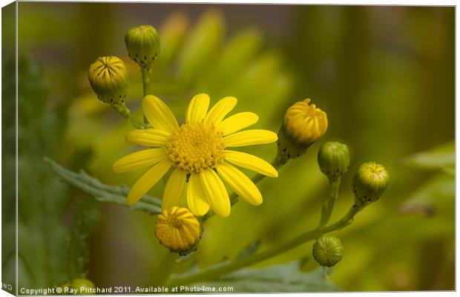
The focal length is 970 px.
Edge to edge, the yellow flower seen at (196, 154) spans 0.021 m.
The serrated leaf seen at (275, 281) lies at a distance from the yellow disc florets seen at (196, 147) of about 0.023 m.
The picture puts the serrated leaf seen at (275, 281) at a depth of 0.135 m.
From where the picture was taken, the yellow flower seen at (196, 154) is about 0.126 m away.
